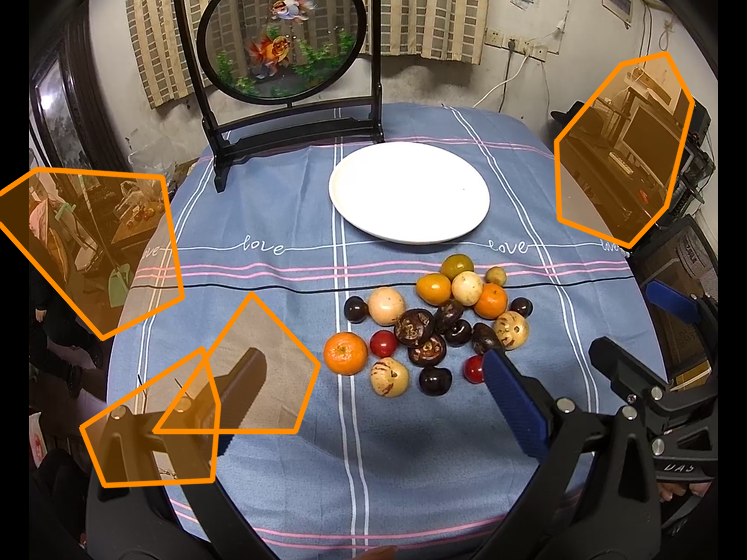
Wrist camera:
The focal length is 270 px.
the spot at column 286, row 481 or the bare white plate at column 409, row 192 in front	the spot at column 286, row 481
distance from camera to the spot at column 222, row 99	34.0 in
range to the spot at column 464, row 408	9.7 in
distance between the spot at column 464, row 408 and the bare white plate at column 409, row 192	13.2 in
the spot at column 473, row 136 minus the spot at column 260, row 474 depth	12.4 in
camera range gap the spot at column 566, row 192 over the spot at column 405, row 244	3.4 in
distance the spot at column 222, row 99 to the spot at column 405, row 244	45.9 in
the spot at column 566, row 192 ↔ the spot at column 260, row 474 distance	27.1 in
